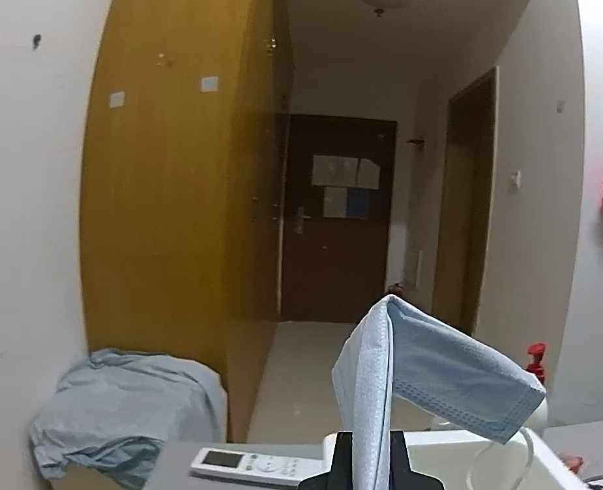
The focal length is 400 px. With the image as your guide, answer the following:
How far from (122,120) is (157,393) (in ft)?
3.194

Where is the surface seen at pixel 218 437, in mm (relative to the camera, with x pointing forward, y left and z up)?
(1291, 315, -663)

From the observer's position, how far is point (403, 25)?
2656 millimetres

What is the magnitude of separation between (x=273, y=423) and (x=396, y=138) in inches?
116.64

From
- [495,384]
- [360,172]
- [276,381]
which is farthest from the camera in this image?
[360,172]

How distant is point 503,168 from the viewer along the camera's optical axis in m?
1.913

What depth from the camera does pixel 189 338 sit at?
140.4cm

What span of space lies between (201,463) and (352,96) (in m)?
3.879

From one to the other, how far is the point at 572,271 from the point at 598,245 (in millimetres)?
156

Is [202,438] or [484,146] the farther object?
[484,146]

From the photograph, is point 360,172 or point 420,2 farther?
point 360,172

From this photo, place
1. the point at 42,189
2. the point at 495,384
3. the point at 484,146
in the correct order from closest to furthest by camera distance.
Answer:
1. the point at 495,384
2. the point at 42,189
3. the point at 484,146

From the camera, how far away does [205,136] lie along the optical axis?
4.437ft

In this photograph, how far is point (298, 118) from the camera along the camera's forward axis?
387.6cm

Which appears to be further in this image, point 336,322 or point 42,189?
point 336,322

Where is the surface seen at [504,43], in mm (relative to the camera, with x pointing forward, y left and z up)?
(1895, -1063, 1231)

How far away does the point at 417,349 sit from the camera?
0.137m

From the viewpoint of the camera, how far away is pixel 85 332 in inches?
55.64

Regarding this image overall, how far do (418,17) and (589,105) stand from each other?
5.546 ft

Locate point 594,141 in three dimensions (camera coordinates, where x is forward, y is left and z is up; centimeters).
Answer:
(121.1, -107.5, 47.5)

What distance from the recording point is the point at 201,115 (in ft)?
4.421

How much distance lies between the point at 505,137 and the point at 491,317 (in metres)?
0.989

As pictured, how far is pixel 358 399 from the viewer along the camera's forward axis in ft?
0.317
